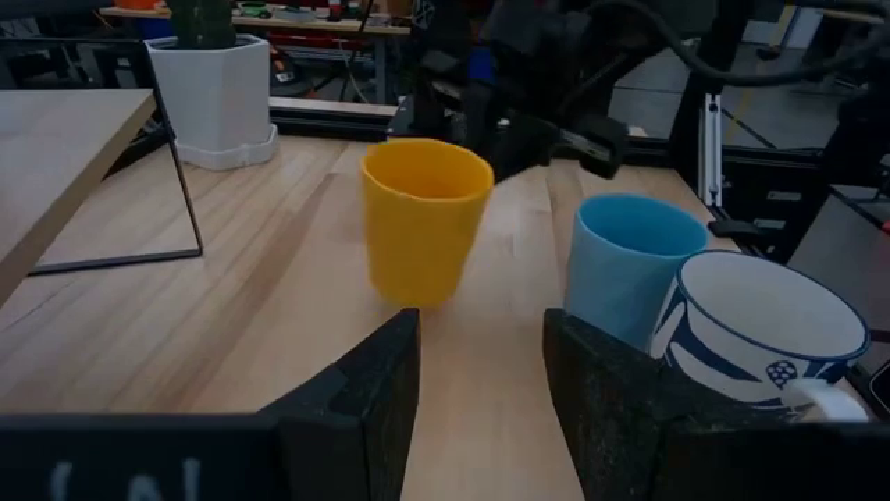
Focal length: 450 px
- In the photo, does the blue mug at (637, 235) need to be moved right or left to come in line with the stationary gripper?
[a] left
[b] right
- a
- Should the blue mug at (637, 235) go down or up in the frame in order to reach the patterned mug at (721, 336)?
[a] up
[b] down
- b
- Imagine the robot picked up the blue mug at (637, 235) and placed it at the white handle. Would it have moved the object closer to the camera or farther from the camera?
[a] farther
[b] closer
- b
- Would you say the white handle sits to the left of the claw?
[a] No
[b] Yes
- a
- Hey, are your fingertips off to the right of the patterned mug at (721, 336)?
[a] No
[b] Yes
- a
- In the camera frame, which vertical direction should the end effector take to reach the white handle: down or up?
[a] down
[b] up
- a
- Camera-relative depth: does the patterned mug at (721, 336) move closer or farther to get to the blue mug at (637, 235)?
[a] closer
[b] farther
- b
